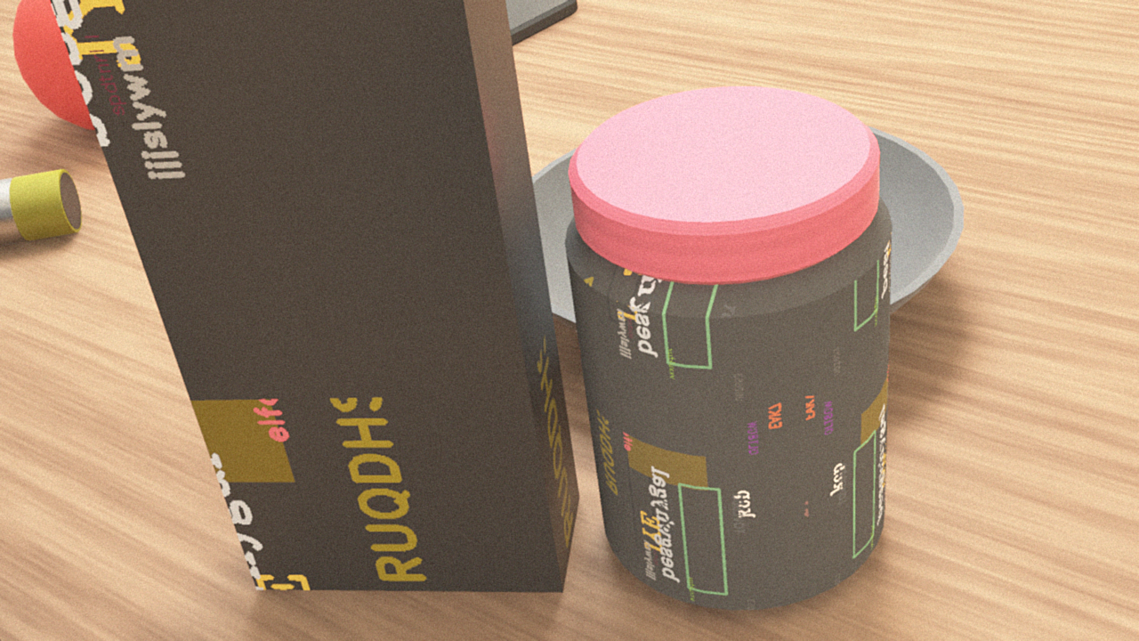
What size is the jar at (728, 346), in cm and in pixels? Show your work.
True size ≈ 12.5 cm
Opposite edges: (728, 86), (728, 609)
Apparent size = 609 - 86 = 523 px
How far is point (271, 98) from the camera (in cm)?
26.5
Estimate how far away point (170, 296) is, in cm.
29.7
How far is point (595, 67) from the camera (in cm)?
61.3
